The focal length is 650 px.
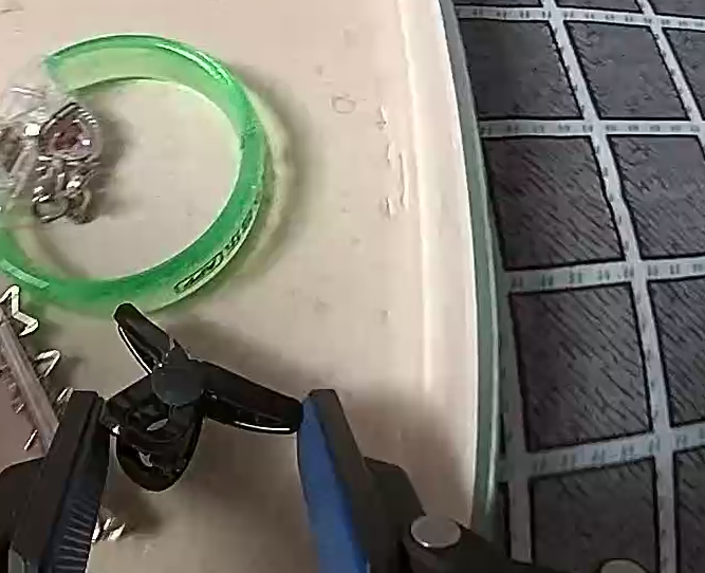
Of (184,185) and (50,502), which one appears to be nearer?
(50,502)

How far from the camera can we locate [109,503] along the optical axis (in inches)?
5.04

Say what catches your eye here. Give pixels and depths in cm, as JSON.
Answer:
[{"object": "tray", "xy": [428, 54], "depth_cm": 15.5}]

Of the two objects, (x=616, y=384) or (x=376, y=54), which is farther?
(x=376, y=54)

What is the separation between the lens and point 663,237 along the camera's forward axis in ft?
0.533

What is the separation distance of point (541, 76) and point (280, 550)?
0.143 m

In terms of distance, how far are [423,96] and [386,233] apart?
0.126 feet

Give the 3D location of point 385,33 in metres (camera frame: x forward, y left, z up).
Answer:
(0.178, -0.012, 0.072)

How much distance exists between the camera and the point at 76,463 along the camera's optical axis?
0.086 m

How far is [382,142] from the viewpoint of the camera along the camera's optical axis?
0.165 m

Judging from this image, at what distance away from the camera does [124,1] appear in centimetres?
17.7

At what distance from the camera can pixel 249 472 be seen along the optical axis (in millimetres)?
134

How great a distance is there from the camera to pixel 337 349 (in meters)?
0.145

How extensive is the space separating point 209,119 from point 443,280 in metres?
0.073

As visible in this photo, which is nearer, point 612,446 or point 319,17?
point 612,446

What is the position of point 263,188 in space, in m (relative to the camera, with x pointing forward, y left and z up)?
(0.157, 0.021, 0.024)

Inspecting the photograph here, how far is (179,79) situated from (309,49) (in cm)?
3.8

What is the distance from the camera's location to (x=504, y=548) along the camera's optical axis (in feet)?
0.437
